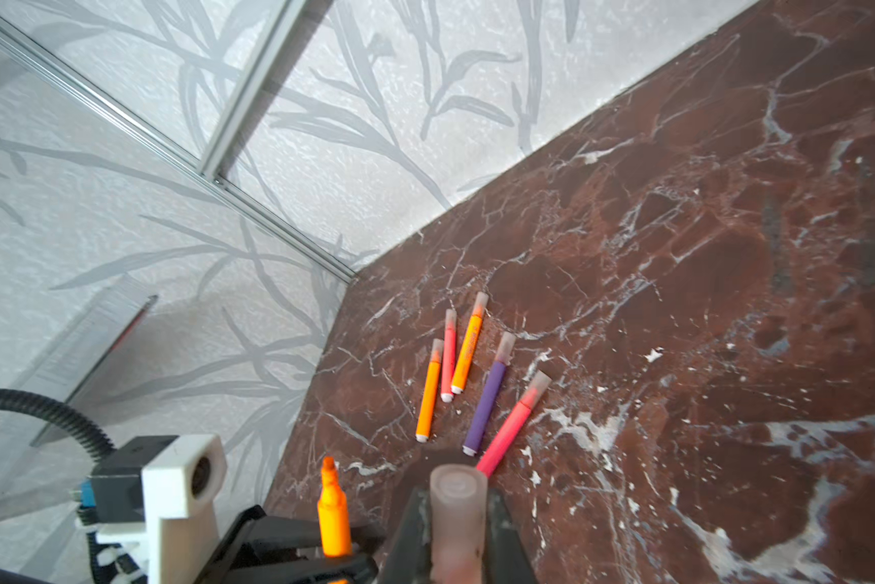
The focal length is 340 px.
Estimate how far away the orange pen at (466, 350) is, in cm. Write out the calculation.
Actual size ≈ 13.3 cm
Edge pixels: (455, 393), (483, 292)
Apparent size = √((483 - 455)² + (393 - 292)²) = 105 px
Distance from the camera = focal length · actual size / apparent size = 340 · 13.3 / 105 = 43.1 cm
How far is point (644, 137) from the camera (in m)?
0.418
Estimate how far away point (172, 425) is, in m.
0.638
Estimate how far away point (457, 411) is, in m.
0.414
